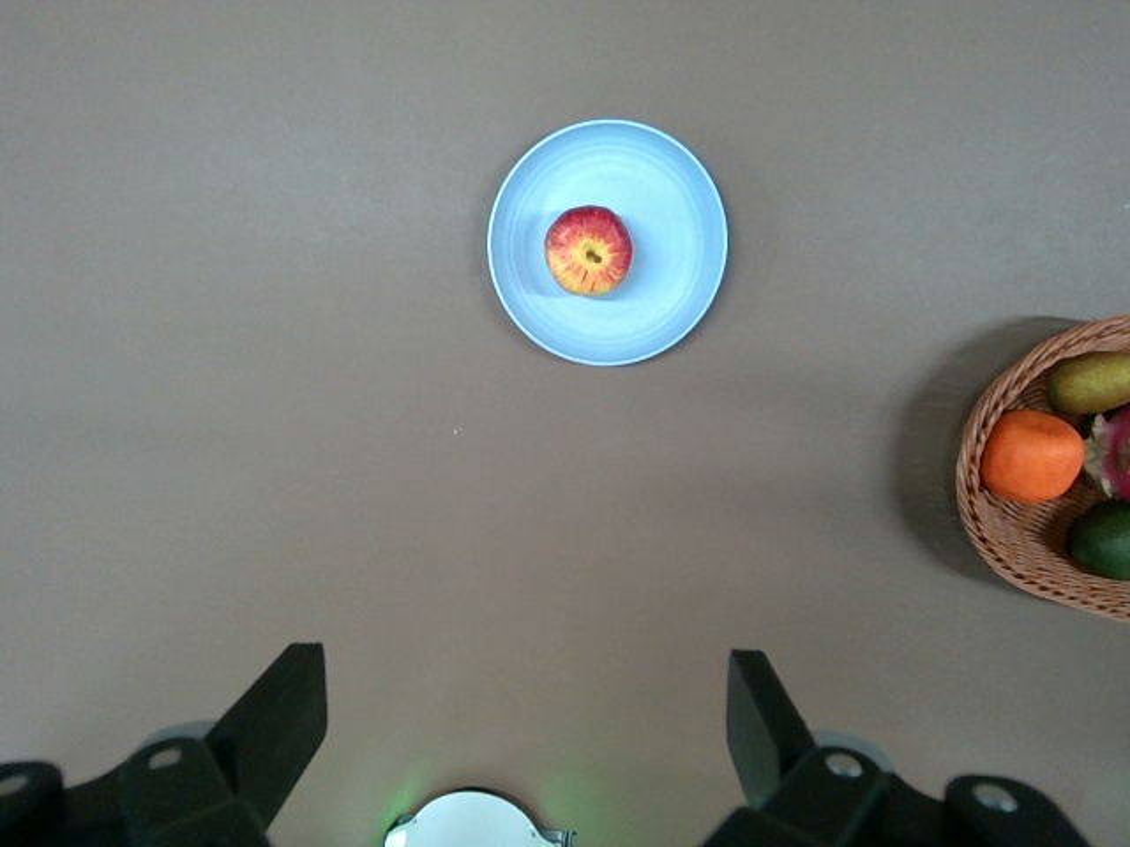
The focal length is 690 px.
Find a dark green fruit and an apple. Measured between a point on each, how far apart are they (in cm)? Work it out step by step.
Dark green fruit: at (1100, 533), depth ≈ 57.1 cm
Apple: at (587, 239), depth ≈ 52.8 cm
Difference in the image plane ≈ 49.3 cm
Depth difference = 57.1 − 52.8 = 4.3 cm
Straight-line distance = √(difference in the image plane² + depth difference²) = √(49.3² + 4.3²) = 49.5 cm
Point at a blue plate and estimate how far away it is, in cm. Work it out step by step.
Location: (625, 166)
Edges: (607, 120), (607, 364)
Size in pixels = 364 − 120 = 244 px
True size ≈ 19.8 cm
Distance from the camera = focal length × true size ÷ size in pixels = 690 × 19.8 ÷ 244 = 56.0 cm
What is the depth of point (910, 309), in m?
0.59
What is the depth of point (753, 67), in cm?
55.6
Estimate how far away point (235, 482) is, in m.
0.66
